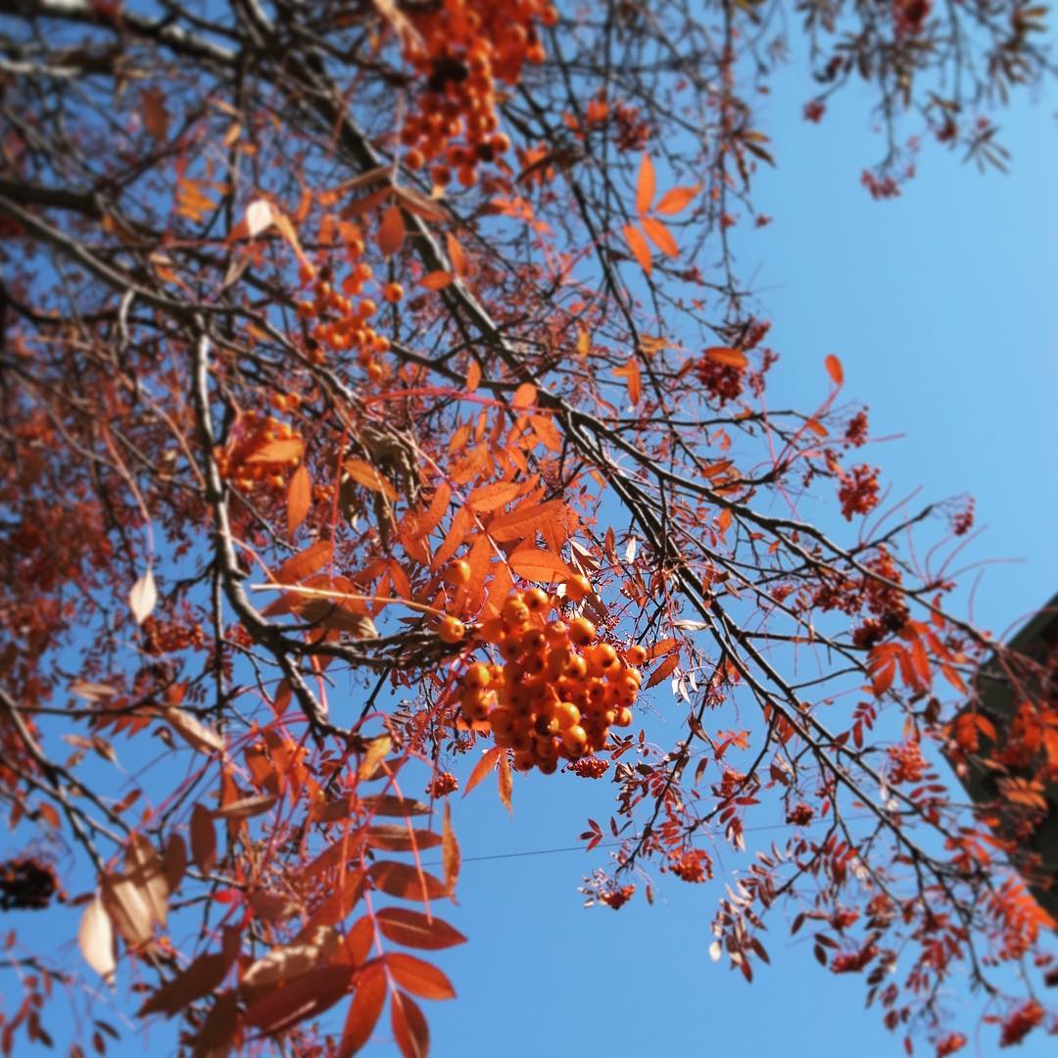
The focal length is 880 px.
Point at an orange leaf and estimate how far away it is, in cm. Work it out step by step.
Location: (450, 850)
Edges: (446, 798), (451, 894)
Size in the image = sqrt((451 - 446)^2 + (894 - 798)^2) = 96 px
True size: about 4.3 cm
Depth = focal length * true size / size in the image = 880 * 4.3 / 96 = 39.4 cm
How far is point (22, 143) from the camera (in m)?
0.455
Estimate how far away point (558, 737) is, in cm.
45.4
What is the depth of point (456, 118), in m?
0.392
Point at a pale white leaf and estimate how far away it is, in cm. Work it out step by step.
Location: (97, 939)
Edges: (92, 899), (107, 983)
Size in the image = sqrt((107 - 92)^2 + (983 - 899)^2) = 85 px
True size: about 3.5 cm
Depth = focal length * true size / size in the image = 880 * 3.5 / 85 = 36.2 cm
